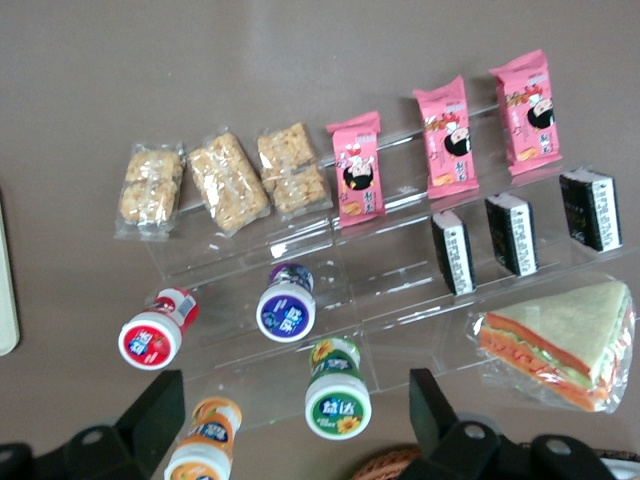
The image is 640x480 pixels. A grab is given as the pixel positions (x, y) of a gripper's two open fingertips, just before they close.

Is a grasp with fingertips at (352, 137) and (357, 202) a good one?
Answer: No

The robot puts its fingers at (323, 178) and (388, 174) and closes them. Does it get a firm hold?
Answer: Yes

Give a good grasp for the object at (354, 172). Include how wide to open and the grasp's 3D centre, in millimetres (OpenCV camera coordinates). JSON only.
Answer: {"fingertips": [[326, 174], [384, 168]], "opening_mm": 68, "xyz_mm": [37, -82, 456]}

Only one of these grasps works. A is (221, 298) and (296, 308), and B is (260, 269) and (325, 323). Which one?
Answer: B

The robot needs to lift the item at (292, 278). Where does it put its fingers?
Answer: [[250, 295], [325, 309]]

